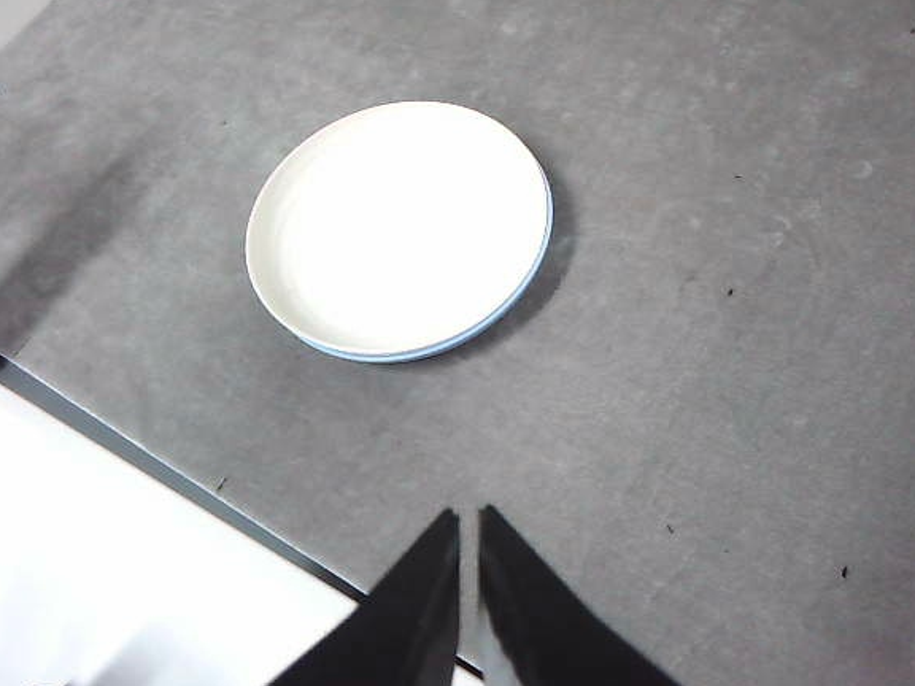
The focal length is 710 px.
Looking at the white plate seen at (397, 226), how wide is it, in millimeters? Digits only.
202
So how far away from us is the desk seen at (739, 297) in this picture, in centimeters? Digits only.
42.3
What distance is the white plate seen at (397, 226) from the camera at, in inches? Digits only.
19.4
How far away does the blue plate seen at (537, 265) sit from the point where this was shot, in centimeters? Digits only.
43.8
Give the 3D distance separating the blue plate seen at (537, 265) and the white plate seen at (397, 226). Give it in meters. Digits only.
0.112
